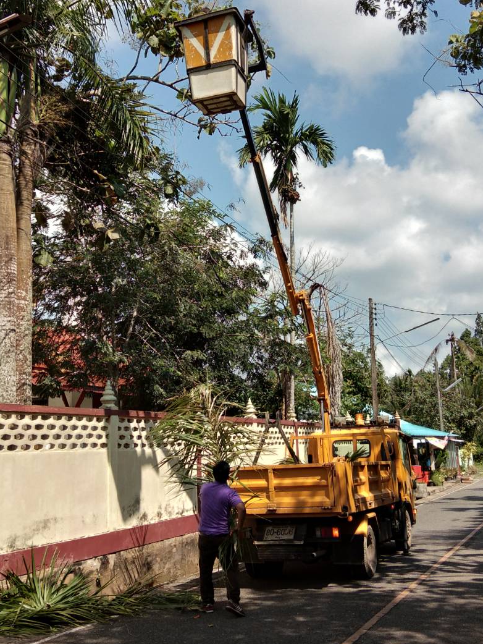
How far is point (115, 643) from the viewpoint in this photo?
7078mm

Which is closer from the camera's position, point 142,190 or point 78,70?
point 78,70

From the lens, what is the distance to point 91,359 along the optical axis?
51.7 ft

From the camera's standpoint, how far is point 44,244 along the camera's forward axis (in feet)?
47.9

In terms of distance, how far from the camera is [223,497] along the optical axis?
8238mm

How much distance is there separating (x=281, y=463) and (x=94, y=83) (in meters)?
6.04

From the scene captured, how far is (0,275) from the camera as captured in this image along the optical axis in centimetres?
910

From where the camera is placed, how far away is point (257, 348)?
18130 millimetres

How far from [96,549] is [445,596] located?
13.7ft

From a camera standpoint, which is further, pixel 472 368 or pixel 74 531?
pixel 472 368

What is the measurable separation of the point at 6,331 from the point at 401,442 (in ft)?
26.0

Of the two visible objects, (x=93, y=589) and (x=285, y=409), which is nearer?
(x=93, y=589)

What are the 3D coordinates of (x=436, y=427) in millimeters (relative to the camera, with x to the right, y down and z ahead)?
(12450, 6712, 47923)

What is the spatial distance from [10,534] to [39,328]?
9.25 m

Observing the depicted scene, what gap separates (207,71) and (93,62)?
3.64m

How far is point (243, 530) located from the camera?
9232 mm

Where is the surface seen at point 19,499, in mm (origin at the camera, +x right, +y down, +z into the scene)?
(-2406, 1914, 7940)

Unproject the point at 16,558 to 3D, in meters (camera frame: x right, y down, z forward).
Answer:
(-2.38, 2.49, 7.76)

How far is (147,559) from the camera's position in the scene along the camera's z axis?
10405mm

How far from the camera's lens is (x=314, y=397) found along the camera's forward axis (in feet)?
70.3

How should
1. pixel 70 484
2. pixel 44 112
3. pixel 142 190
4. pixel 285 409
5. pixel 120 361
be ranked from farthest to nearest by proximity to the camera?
pixel 285 409 → pixel 120 361 → pixel 142 190 → pixel 44 112 → pixel 70 484

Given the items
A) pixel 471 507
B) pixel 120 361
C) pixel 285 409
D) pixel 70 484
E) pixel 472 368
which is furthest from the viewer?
pixel 472 368

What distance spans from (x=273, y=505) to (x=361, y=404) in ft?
85.0
